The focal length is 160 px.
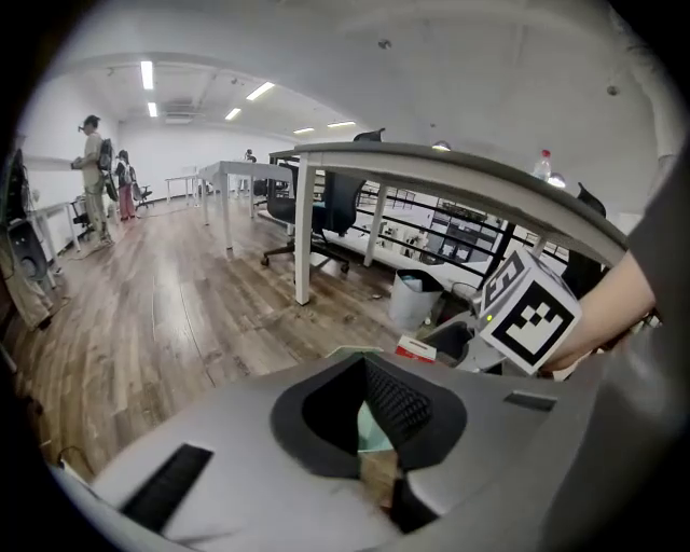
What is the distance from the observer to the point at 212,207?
7.989 feet

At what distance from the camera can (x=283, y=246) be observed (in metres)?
1.411

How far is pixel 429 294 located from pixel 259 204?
332.1cm

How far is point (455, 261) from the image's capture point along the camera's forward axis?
1.105 meters

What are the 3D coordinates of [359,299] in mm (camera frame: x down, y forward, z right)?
(151, 956, 25)

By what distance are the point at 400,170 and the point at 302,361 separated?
70.6 cm

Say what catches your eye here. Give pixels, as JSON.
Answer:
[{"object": "carton", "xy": [415, 348]}]

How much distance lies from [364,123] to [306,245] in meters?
3.517

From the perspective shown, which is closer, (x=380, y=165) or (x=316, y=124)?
(x=380, y=165)

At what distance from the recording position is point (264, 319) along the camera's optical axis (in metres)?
0.690

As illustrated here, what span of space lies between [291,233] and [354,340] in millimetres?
1368

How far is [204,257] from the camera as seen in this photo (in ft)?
3.334

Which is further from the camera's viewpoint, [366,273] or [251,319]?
[366,273]

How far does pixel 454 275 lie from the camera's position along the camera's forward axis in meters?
1.236

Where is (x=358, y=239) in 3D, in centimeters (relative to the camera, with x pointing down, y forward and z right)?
(-34.4, 161.3, 3.1)

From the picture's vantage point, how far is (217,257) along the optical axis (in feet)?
3.463

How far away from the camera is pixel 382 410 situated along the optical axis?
0.256 feet

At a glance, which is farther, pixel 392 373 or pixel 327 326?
pixel 327 326
